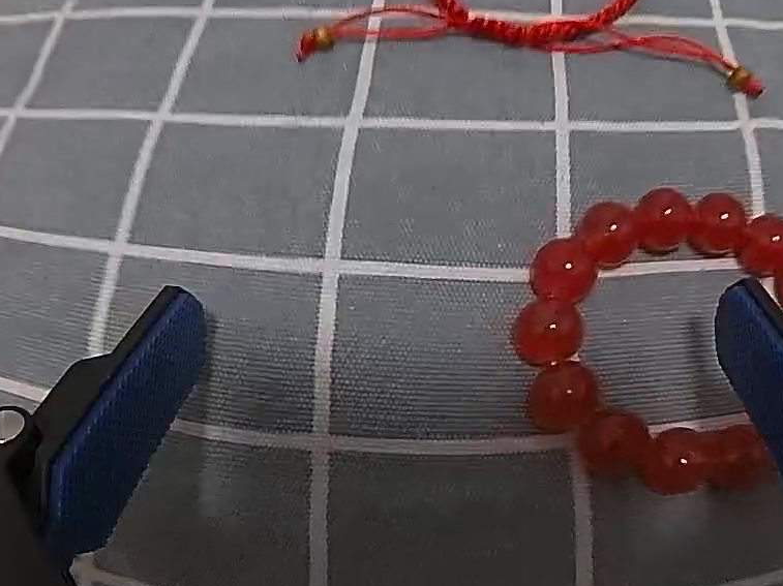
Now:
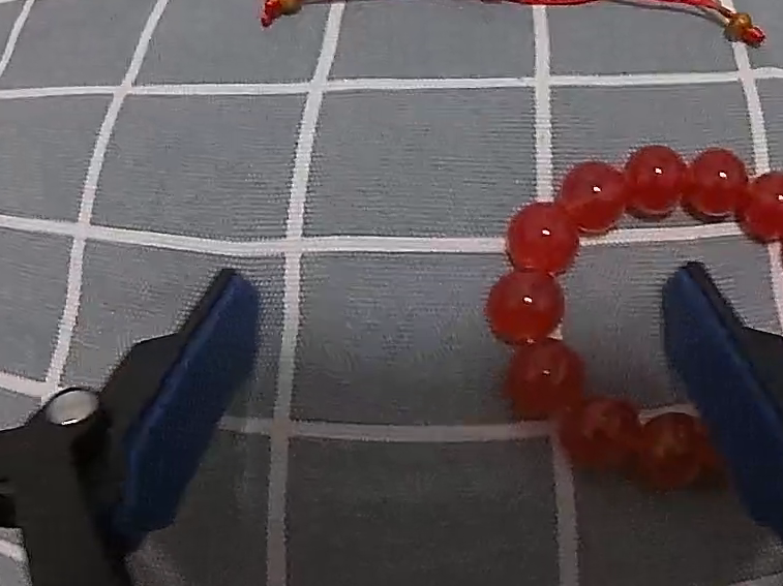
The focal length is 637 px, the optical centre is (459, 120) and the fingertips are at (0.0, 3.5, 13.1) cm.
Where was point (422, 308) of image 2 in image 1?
[452, 331]
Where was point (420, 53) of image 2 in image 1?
[448, 94]
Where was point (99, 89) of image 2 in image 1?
[136, 114]
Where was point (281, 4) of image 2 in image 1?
[316, 41]
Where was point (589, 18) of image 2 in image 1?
[603, 66]
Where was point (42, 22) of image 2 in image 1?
[73, 43]
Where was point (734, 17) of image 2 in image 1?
[736, 69]
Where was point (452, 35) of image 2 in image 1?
[478, 78]
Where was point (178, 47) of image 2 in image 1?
[214, 76]
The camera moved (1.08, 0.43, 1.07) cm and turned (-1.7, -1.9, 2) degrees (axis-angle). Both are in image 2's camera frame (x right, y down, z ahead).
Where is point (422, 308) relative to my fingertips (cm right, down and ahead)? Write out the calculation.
Same point in image 1: (452, 331)
Lens distortion: small
With the camera's turn undone = (452, 331) rotated by (1.7, 1.9, -2) degrees = (480, 310)
Parallax in x = 480 - 422 = 58 px
Pixels from centre = 480 - 459 = 21 px
Depth = (focal length * move right - pixels from centre * move ahead) / parallax = (637 * 1.08 - 21 * 1.07) / 58 = (687.96 - 22.47) / 58 = 665.49 / 58 = 11.5 cm
Right of the camera = (x - centre x) * depth / focal length = (422 - 459) * 11.5 / 637 = -0.7 cm
Down from the camera = (y - centre y) * depth / focal length = (308 - 120) * 11.5 / 637 = 3.4 cm
From the fingertips = (right, down, depth) - fingertips = (-0.7, 3.4, 11.5) - (0.0, 3.5, 13.1) = (-0.7, -0.1, -1.6) cm
Between the fingers? yes
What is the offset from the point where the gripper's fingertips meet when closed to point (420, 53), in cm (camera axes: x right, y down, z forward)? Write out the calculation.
Same point in image 1: (448, 94)
Lens distortion: small
With the camera's turn undone = (448, 94) rotated by (1.7, 1.9, -2) degrees = (468, 75)
Parallax in x = 468 - 420 = 48 px
Pixels from centre = 468 - 459 = 9 px
Depth = (focal length * move right - pixels from centre * move ahead) / parallax = (637 * 1.08 - 9 * 1.07) / 48 = (687.96 - 9.63) / 48 = 678.33 / 48 = 14.1 cm
Right of the camera = (x - centre x) * depth / focal length = (420 - 459) * 14.1 / 637 = -0.9 cm
Down from the camera = (y - centre y) * depth / focal length = (53 - 120) * 14.1 / 637 = -1.5 cm
From the fingertips = (right, down, depth) - fingertips = (-0.9, -1.5, 14.1) - (0.0, 3.5, 13.1) = (-0.9, -5.0, 1.0) cm
Between the fingers? no
